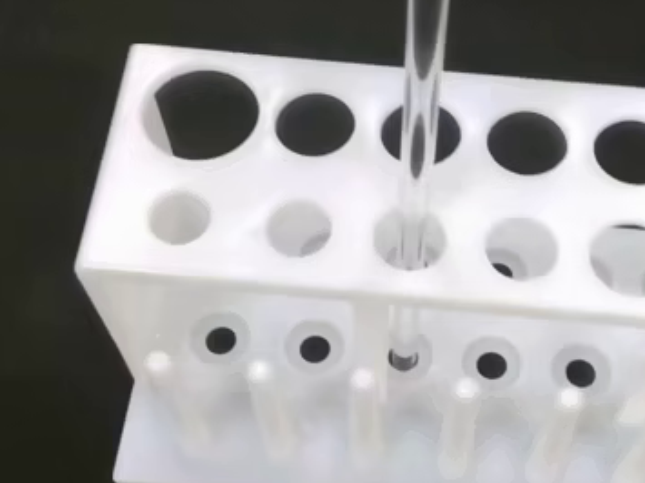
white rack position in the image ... (531, 302)
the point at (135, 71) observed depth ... 308 millimetres.
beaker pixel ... Beaker not visible.
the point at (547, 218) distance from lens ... 280 millimetres.
